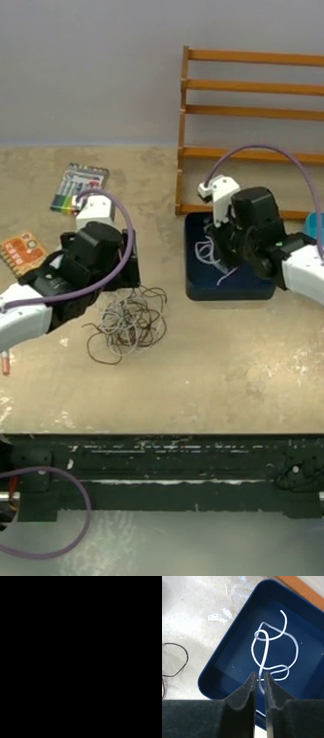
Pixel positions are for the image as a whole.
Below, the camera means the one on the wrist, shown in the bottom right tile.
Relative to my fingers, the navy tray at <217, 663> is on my left.
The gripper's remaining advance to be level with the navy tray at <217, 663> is 0.067 m.
